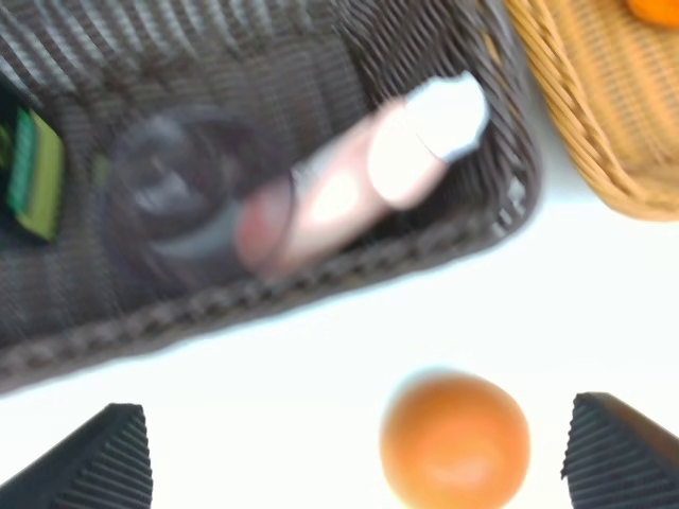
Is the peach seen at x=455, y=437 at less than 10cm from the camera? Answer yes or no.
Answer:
No.
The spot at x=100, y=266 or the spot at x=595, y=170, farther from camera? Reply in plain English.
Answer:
Ranking the spot at x=100, y=266 and the spot at x=595, y=170 by depth, the farther comes out as the spot at x=100, y=266.
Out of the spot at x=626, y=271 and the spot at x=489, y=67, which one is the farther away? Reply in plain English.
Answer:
Comparing the spot at x=489, y=67 and the spot at x=626, y=271, the more distant object is the spot at x=626, y=271.
